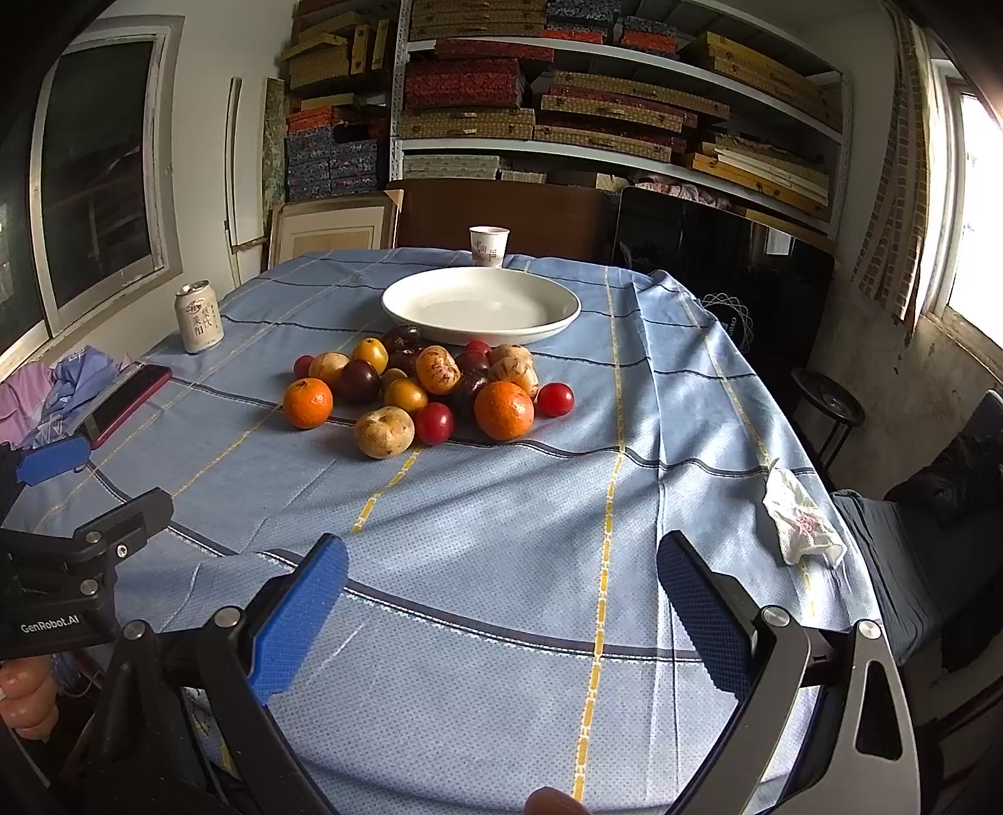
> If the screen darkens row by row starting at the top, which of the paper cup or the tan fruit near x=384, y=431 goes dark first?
The paper cup.
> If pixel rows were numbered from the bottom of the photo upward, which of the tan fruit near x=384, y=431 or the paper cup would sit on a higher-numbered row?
The paper cup.
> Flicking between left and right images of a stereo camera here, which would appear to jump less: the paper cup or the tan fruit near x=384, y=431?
The paper cup.
